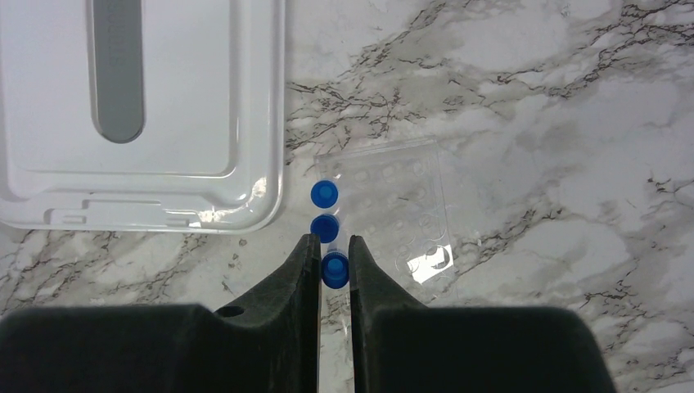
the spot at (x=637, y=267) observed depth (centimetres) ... 25.1
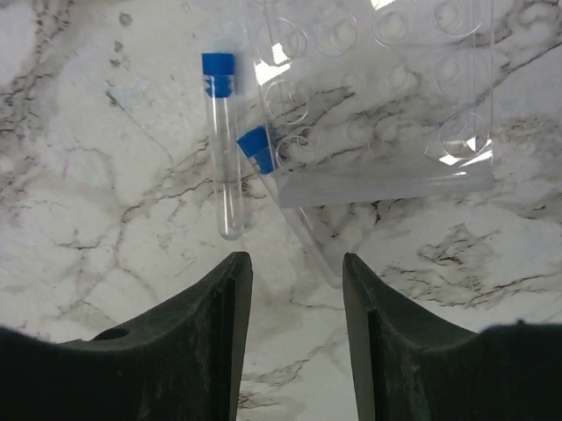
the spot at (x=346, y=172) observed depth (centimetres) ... 16.7
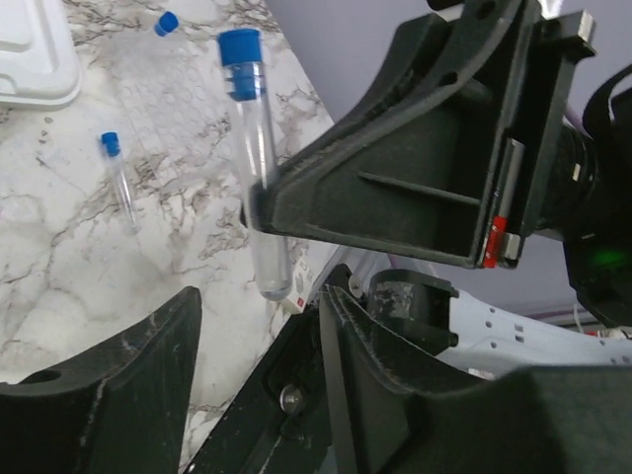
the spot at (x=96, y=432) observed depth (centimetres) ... 5.9
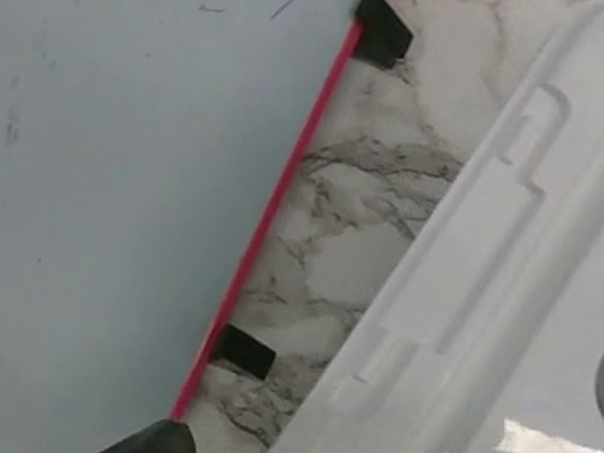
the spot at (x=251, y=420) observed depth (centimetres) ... 36.4
